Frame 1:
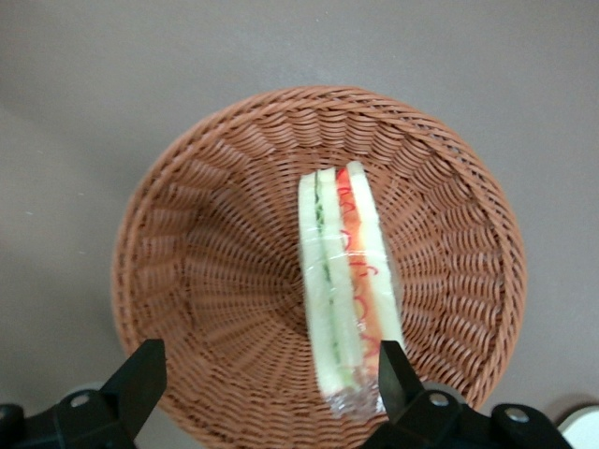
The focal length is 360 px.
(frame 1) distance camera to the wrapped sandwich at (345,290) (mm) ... 206
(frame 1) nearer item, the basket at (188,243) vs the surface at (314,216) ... surface at (314,216)
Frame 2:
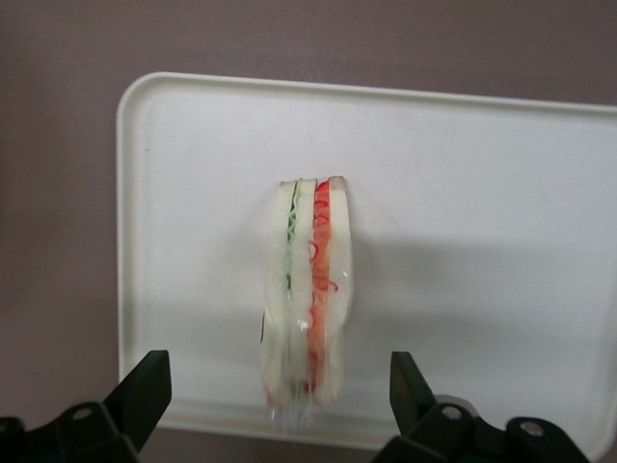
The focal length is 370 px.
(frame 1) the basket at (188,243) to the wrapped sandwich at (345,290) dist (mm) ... 150
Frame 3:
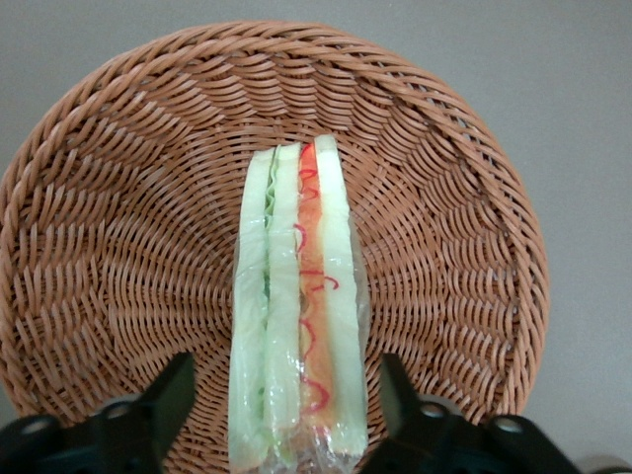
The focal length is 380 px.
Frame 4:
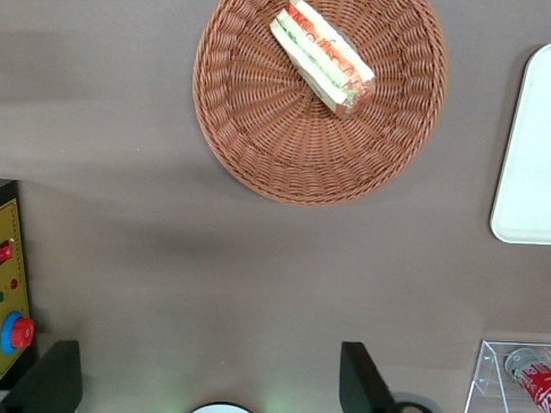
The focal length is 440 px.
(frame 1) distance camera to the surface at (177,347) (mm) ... 292
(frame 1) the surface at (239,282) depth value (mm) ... 298
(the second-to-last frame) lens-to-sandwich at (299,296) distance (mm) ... 152
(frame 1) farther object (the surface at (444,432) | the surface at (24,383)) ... surface at (24,383)
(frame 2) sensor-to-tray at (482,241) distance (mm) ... 264
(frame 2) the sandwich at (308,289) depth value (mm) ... 205
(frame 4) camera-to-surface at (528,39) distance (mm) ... 565
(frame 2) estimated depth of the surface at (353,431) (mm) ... 295
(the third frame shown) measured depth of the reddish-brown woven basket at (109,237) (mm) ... 233
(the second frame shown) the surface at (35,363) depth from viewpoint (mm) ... 302
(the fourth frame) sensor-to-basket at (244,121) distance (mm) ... 569
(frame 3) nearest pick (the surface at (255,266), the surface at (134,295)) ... surface at (255,266)
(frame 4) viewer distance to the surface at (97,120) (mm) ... 572
